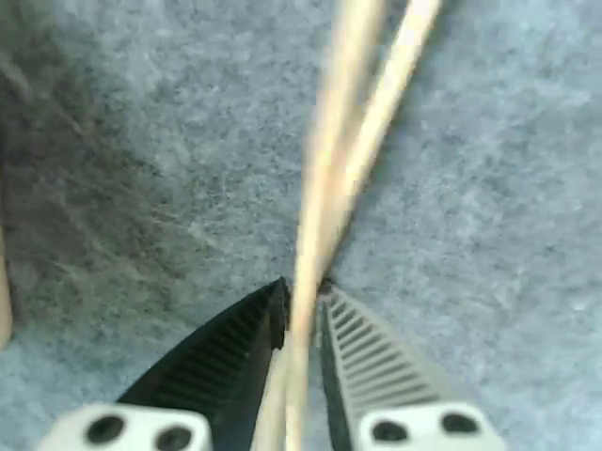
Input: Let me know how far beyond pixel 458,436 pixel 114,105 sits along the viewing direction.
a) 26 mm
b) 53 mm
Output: a
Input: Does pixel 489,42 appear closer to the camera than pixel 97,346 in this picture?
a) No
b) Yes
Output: b
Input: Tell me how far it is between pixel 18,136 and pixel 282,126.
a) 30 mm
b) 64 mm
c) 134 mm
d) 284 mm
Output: b
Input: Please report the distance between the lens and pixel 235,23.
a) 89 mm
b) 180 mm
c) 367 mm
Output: a
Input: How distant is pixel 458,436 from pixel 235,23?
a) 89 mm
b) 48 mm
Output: a
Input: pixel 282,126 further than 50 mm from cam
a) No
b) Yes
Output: b
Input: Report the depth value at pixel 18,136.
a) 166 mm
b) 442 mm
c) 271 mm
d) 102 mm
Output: d
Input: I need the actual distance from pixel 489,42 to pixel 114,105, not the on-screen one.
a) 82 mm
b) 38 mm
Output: a
